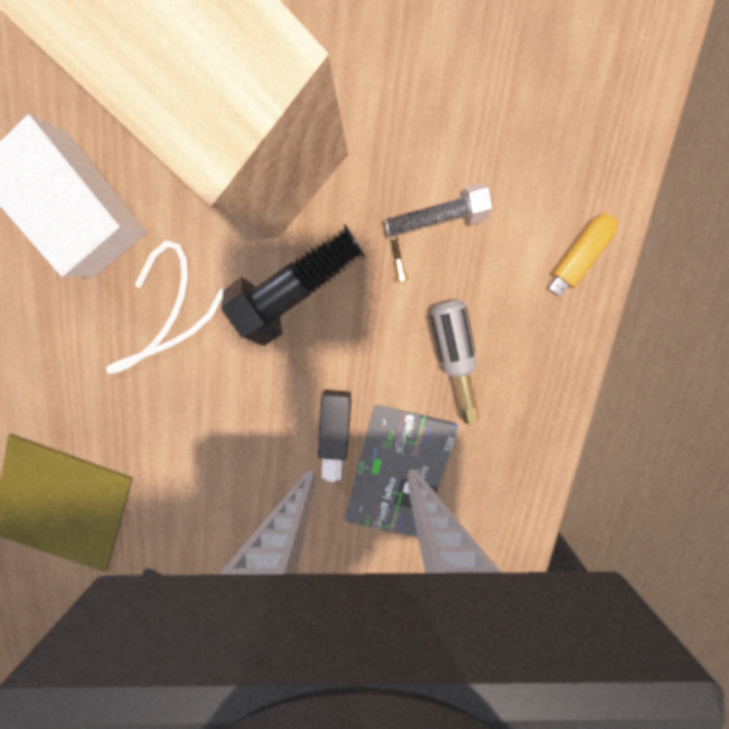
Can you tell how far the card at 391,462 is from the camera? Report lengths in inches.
It's 8.6 in away.
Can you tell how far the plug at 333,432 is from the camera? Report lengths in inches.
It's 8.0 in away.
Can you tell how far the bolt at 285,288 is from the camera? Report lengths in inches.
It's 6.7 in away.
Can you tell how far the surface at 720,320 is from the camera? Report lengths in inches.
It's 44.0 in away.
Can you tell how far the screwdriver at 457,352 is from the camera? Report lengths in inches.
It's 7.2 in away.
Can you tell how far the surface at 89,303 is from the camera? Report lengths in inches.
It's 7.9 in away.
